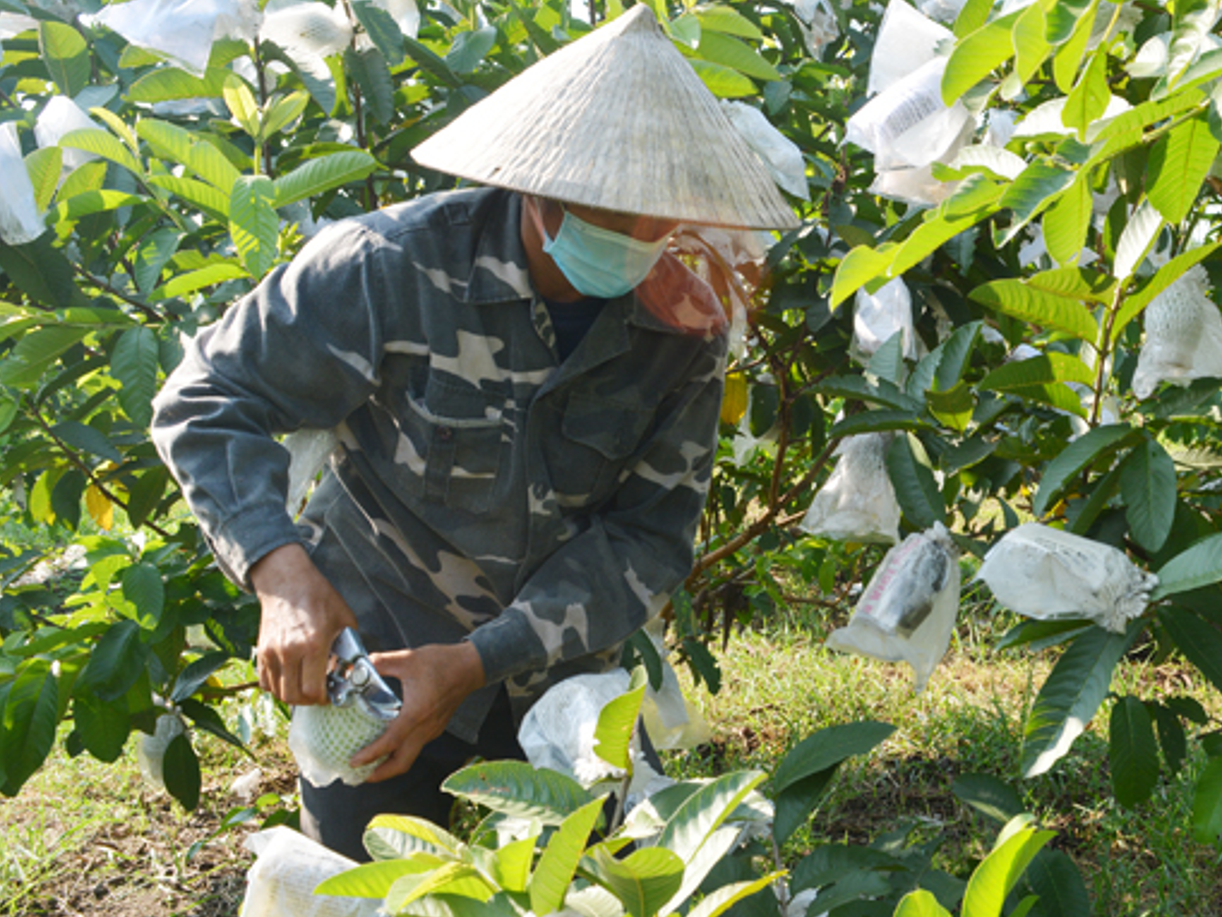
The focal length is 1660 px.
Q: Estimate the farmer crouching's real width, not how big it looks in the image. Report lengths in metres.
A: 0.63 m
